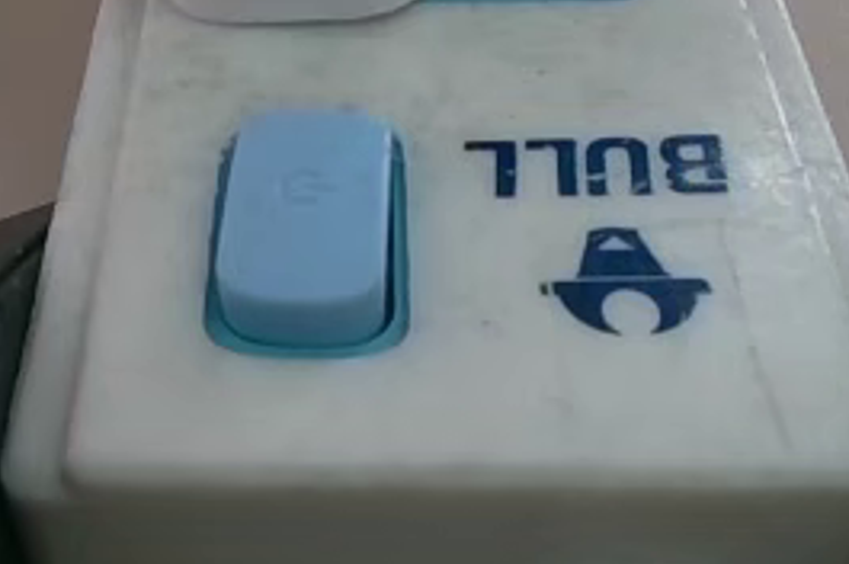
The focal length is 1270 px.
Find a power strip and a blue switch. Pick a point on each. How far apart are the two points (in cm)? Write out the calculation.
Power strip: pixel (642, 427), depth ≈ 7.6 cm
Blue switch: pixel (305, 213), depth ≈ 8.6 cm
Offset in the image plane ≈ 2.4 cm
Depth offset = 8.6 - 7.6 = 1.0 cm
Total distance = √(offset in the image plane² + depth offset²) = √(2.4² + 1.0²) = 2.6 cm
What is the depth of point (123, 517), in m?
0.07
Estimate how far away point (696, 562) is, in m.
0.08
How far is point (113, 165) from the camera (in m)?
0.10
